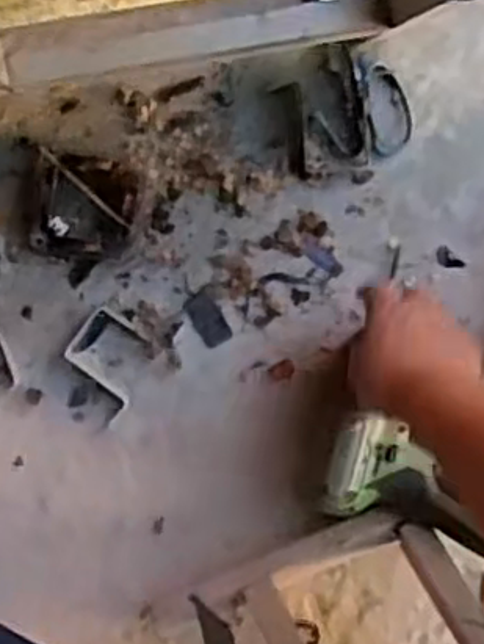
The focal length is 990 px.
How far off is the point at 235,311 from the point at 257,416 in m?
0.085

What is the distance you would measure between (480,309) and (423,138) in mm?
141

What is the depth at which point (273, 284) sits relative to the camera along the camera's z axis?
0.774 meters

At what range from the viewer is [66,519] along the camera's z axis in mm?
780

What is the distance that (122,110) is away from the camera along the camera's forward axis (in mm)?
741

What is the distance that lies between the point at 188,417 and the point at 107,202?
0.588 feet

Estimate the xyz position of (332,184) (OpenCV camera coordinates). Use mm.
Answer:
(70, -107, 767)

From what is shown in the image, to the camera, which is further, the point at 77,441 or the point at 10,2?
the point at 77,441

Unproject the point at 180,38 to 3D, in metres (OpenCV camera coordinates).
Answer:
(-0.041, -0.192, 0.663)

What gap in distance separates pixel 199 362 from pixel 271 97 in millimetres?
211

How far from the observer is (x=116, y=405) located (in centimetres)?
77.4

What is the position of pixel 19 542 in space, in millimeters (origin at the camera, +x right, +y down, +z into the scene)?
(-172, 170, 772)

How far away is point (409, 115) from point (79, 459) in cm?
37.1

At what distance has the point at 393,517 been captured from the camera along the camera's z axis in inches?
30.13

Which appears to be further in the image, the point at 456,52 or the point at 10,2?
the point at 456,52

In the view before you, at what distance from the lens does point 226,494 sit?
796 millimetres

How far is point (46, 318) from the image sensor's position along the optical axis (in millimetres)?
768

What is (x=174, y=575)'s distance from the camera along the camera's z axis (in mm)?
795

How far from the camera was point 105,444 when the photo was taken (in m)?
0.780

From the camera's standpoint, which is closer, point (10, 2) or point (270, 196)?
point (10, 2)

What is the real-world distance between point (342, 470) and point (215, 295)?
0.536 feet
